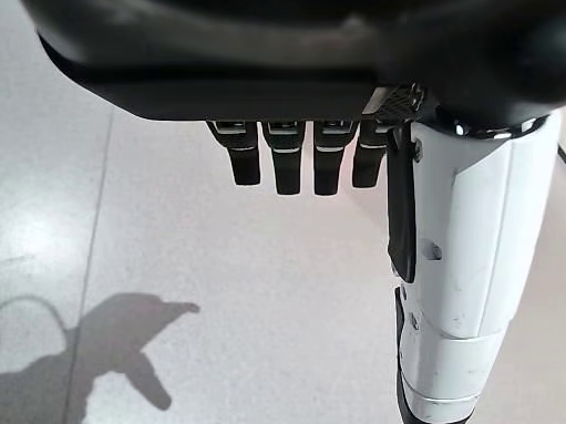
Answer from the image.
| further back: the spot at (539, 304) or the spot at (9, 90) | The spot at (539, 304). |
| distance camera to the spot at (88, 297) | 52.7 centimetres. |
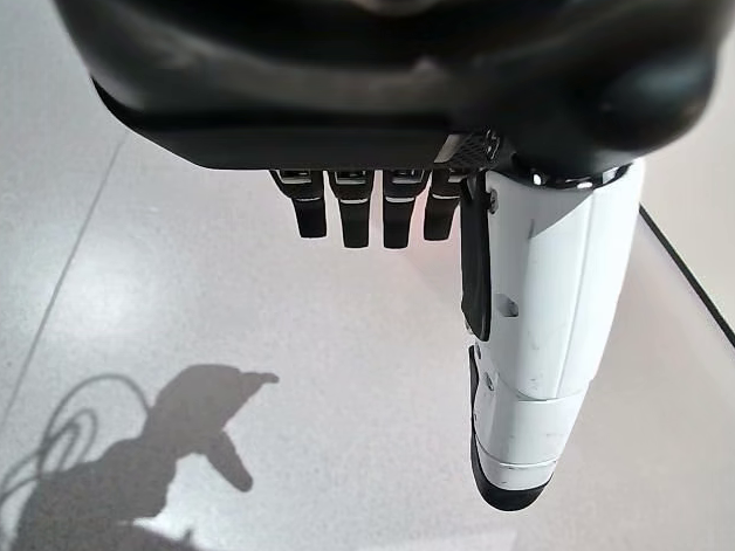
| further back: the spot at (673, 252) or the spot at (618, 461) | The spot at (673, 252). |
| distance camera to the spot at (404, 277) | 82.3 centimetres. |
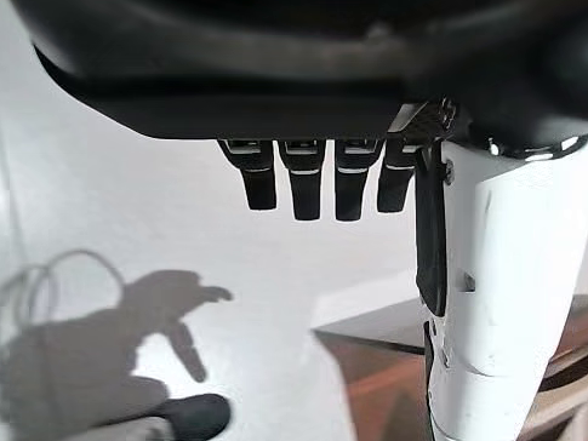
| distance camera to the spot at (171, 315) | 58.5 centimetres. |
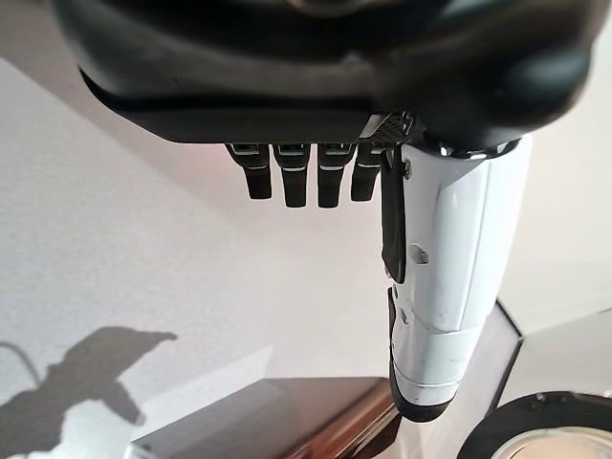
| distance camera to the spot at (20, 270) | 53.8 centimetres. |
